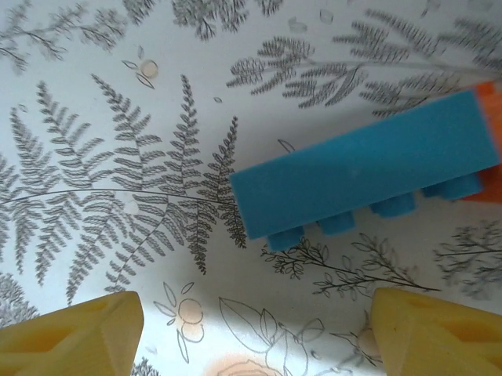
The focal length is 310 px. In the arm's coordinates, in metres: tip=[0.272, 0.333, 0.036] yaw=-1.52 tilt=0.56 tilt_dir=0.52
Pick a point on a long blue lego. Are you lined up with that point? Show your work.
Long blue lego: at (369, 168)
Spot straight below the gripper: (271, 286)
Offset right in the image: about 0.032 m
Offset up in the image: about 0.039 m
Image right, in the arm's axes = (cos(yaw), sin(yaw)) = (cos(-1.52), sin(-1.52)) = (0.051, -0.999)
Image up, in the arm's axes = (-sin(yaw), cos(yaw)) = (0.999, 0.051)
Move = offset right * image right + offset up * image up = 0.032 * (0.051, -0.999) + 0.039 * (0.999, 0.051) = (0.041, -0.030) m
Goal = tip + move = (0.272, 0.333) + (0.041, -0.030) = (0.313, 0.303) m
Distance to move = sqrt(0.041^2 + (-0.030)^2) = 0.051 m
Lined up (within 0.02 m)? 0.051 >= 0.02, so no
